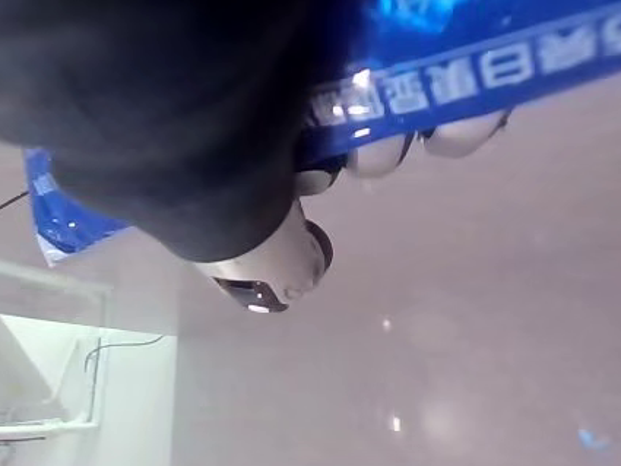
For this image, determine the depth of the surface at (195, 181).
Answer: 0.069 m
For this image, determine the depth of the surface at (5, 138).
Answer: 0.059 m
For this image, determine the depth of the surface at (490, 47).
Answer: 0.082 m
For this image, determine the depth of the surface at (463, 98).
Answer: 0.090 m
